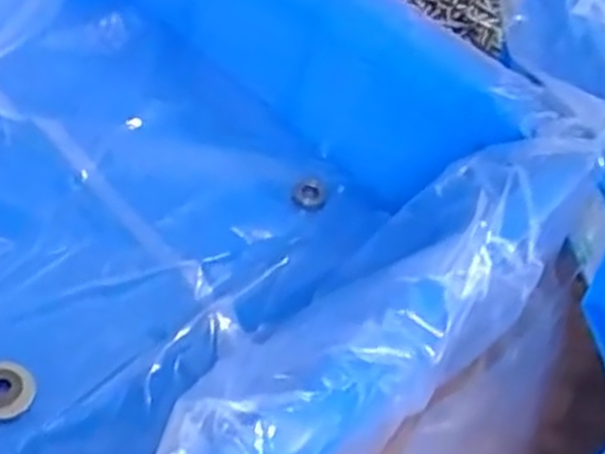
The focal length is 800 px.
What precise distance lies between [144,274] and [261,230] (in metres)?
0.072

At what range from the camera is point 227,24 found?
0.479 m

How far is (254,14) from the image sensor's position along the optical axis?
1.516ft

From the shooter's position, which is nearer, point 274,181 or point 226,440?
point 226,440

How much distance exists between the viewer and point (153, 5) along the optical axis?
1.706ft

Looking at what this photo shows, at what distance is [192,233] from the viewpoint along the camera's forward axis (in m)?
0.427

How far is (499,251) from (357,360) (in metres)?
0.087

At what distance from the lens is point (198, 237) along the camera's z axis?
426 mm

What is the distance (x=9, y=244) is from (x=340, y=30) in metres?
0.206

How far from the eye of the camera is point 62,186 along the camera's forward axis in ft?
1.398

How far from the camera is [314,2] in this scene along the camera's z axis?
1.414 ft

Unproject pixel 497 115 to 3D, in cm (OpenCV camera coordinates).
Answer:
(9.0, -5.2, 38.3)

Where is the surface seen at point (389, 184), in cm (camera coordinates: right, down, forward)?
(4.8, -2.4, 45.3)

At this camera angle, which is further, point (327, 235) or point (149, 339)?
point (327, 235)

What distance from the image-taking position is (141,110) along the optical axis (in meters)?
0.480

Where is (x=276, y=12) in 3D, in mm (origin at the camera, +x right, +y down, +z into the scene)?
(-15, -119, 452)

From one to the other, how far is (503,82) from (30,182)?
0.802 ft

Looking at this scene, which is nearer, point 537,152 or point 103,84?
point 537,152

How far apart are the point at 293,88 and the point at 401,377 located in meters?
0.241

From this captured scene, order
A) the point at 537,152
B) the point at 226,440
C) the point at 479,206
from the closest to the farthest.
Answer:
1. the point at 226,440
2. the point at 479,206
3. the point at 537,152

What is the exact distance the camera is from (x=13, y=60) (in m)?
0.484

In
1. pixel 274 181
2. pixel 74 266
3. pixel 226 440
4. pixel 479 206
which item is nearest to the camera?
pixel 226 440

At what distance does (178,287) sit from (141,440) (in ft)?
0.275
